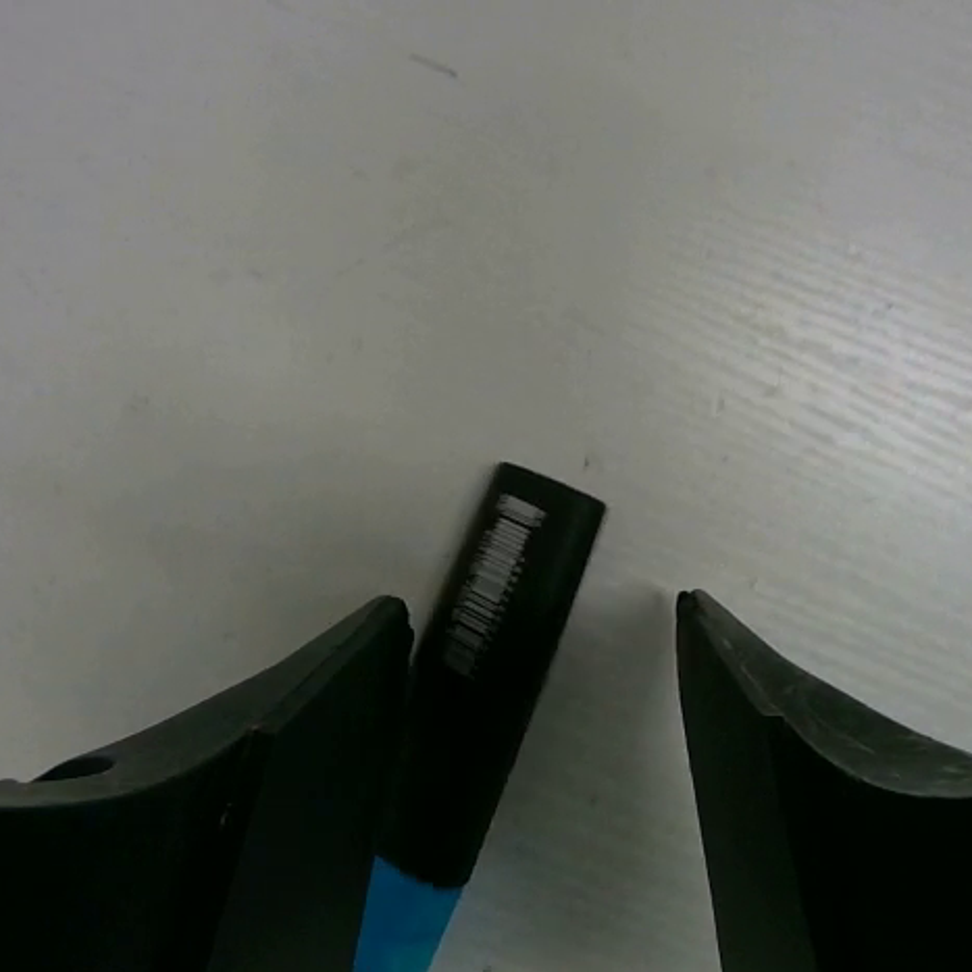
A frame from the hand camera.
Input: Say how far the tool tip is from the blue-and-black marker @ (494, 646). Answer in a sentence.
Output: The gap from the gripper tips to the blue-and-black marker @ (494, 646) is around 11 mm.
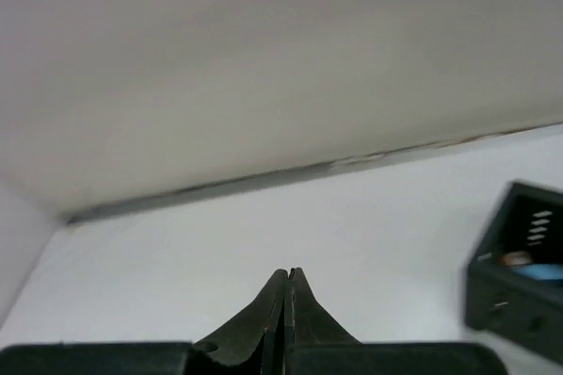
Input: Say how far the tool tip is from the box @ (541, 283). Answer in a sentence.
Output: The gap from the gripper tips to the box @ (541, 283) is around 225 mm.
